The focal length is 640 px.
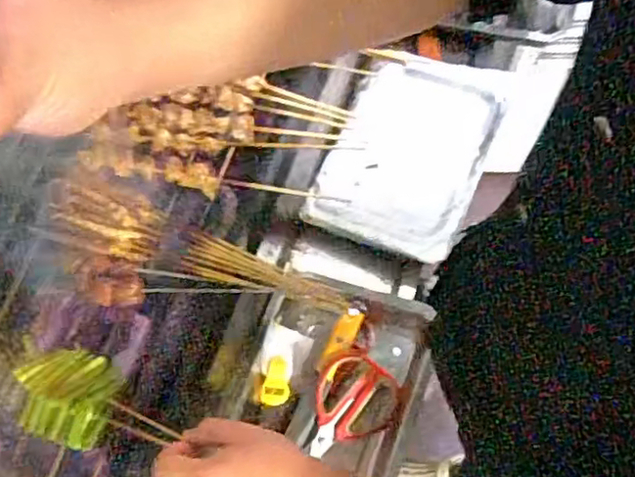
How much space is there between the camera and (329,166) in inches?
34.37

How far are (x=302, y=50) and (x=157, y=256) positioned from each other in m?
0.308

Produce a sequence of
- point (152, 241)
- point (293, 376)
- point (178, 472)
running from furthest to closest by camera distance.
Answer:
point (293, 376)
point (152, 241)
point (178, 472)

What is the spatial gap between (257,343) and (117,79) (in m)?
0.517

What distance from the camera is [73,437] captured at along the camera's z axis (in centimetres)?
55.3

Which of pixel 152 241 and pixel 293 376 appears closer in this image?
pixel 152 241

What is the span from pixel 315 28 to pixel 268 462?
1.013ft

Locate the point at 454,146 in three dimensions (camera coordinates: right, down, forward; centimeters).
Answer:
(18.4, -12.0, 89.0)

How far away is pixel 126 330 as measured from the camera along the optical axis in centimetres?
65.3

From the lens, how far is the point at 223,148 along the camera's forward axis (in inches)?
26.91

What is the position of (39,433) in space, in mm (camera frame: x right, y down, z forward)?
(-245, 171, 545)

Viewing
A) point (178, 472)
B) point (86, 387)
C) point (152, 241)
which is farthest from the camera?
point (152, 241)

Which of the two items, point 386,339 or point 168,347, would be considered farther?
point 386,339

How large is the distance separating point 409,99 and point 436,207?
0.168 m

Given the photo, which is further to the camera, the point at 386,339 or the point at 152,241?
the point at 386,339

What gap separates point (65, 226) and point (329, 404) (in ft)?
1.183

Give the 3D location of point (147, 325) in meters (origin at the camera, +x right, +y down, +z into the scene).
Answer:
(-0.177, 0.091, 0.660)

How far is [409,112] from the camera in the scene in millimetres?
917

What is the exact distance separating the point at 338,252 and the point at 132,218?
0.321m

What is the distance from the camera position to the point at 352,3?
1.269ft

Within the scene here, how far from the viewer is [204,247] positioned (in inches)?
24.68

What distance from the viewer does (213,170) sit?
0.666m

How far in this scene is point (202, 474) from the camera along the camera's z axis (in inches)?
18.14
